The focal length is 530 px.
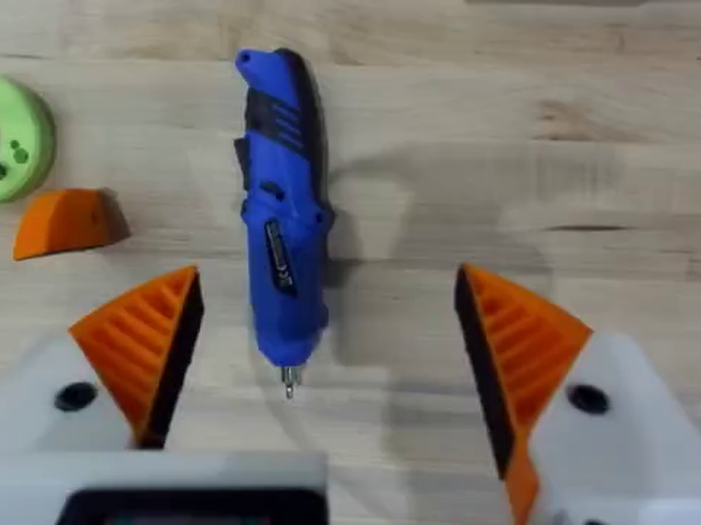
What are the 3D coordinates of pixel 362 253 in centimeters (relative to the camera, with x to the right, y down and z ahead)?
(0.8, -0.7, 37.2)

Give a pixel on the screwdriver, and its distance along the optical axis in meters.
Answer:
[281,219], 0.327 meters

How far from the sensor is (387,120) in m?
0.363

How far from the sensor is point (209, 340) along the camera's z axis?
0.377m

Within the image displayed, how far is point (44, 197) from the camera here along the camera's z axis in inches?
12.32

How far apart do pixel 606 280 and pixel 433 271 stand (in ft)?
0.386

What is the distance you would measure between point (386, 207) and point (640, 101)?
0.594 feet

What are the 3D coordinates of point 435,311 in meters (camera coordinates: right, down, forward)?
(0.059, 0.034, 0.377)

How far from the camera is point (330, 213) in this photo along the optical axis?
35.3cm

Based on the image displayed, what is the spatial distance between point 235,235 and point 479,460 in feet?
0.771

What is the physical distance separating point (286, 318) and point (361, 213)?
92mm

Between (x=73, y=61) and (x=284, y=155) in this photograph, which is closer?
(x=284, y=155)

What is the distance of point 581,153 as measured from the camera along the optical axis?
1.204 ft

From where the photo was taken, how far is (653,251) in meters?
0.374

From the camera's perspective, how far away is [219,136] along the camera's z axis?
363mm

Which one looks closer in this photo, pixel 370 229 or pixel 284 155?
pixel 284 155

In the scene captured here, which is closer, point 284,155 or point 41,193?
point 284,155

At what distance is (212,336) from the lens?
37.7 cm
